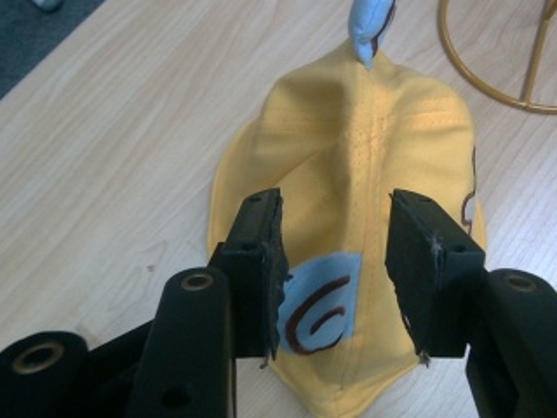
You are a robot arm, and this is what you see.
(1) What is the distance between the camera and the surface at [437, 171] in cm? Answer in JSON.
Solution: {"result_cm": 16.8}
(2) Now find how far the surface at [73, 230] is from the surface at [147, 86]. I need it in cm. Answer in JSON.
Solution: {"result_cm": 12.8}
(3) what depth is the surface at [389, 47] at
I need it in cm. Answer in JSON.
Solution: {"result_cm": 29.6}
(4) what depth is the surface at [536, 16] at
I need it in cm. Answer in JSON.
Solution: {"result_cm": 28.5}
